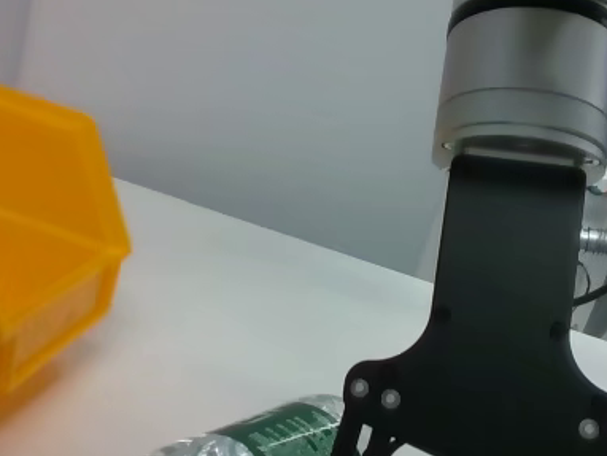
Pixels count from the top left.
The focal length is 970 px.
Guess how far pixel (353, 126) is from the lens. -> 35 inches or so.
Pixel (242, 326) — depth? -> Close to 24 inches.
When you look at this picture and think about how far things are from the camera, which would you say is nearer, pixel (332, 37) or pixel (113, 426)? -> Closer: pixel (113, 426)
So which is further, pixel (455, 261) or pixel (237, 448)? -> Pixel (237, 448) is the farther one.
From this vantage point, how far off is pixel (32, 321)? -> Its depth is about 16 inches.
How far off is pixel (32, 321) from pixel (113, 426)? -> Roughly 3 inches in a straight line.
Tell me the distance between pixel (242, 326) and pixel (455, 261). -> About 14 inches.
